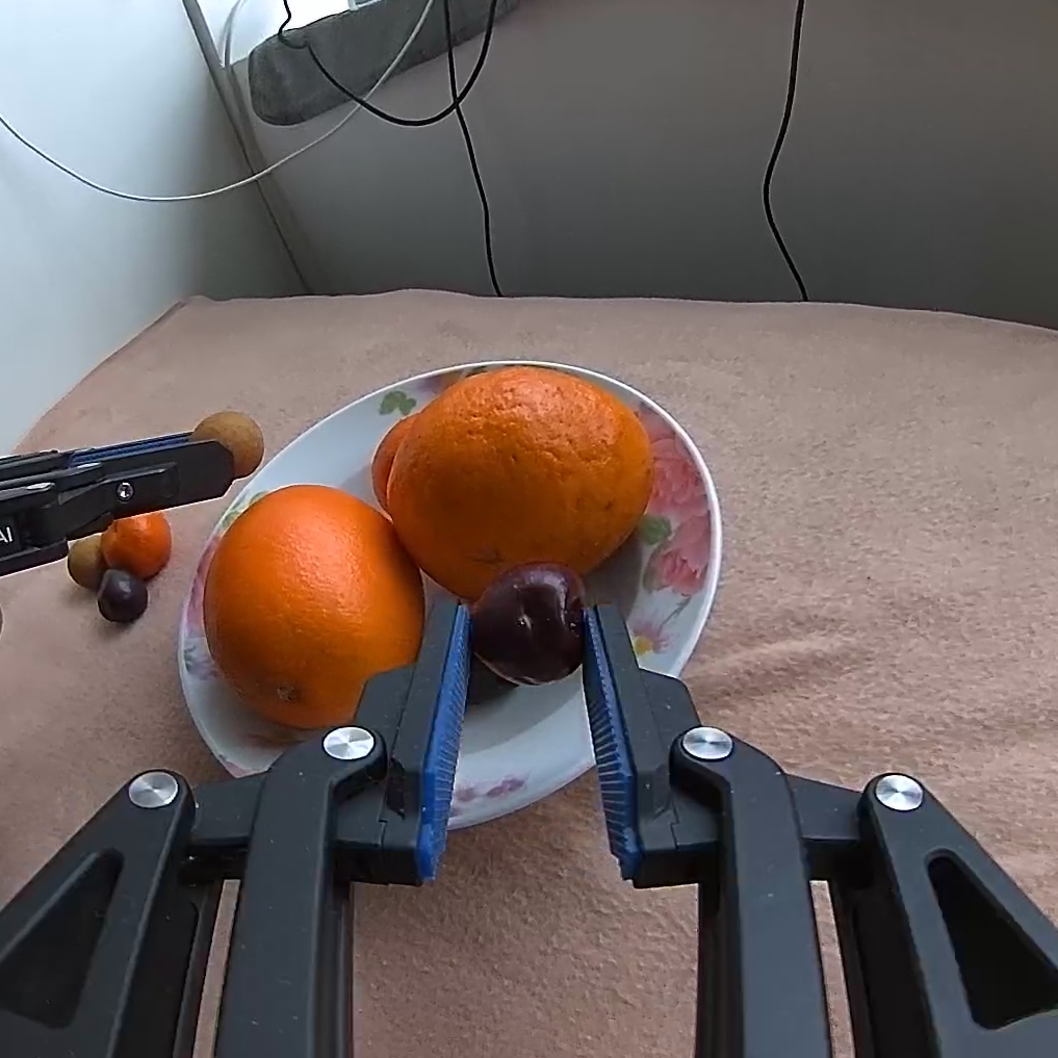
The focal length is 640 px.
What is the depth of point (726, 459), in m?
0.228
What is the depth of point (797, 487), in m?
0.209
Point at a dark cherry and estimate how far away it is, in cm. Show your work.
Position in the image: (531, 620)
Opposite edges: (526, 567), (526, 685)
Span in the image = 685 − 567 = 118 px
Actual span ≈ 2.2 cm
Distance from the camera = focal length × actual span ÷ span in the image = 640 × 2.2 ÷ 118 = 11.9 cm
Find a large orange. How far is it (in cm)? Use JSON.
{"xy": [520, 480], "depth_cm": 15.2}
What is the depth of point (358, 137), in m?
0.485
